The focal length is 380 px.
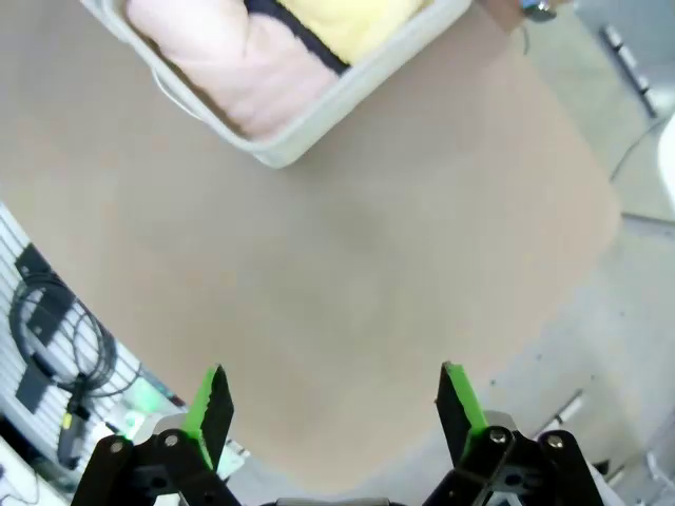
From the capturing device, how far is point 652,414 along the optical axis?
179.7 cm

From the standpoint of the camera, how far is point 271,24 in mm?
280

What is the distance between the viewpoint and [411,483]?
1.585m

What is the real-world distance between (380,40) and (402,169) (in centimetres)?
16.2

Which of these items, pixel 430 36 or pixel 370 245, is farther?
pixel 370 245

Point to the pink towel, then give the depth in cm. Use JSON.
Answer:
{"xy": [212, 54], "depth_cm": 26.5}

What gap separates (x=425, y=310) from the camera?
17.03 inches

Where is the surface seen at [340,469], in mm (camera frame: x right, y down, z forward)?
(3, 286, 472)

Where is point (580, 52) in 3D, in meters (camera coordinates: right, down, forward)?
(1.066, -0.918, 1.258)

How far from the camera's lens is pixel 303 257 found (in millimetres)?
409

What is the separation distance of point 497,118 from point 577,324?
1.583 meters

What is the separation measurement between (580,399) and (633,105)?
4.993 ft

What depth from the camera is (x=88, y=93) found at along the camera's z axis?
34.9 cm

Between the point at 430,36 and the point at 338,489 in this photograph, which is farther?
the point at 338,489

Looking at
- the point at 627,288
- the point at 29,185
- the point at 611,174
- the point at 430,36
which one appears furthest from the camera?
the point at 627,288

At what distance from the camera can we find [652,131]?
135.8cm

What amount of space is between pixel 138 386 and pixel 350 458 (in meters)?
0.376

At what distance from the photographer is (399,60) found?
30.9 cm
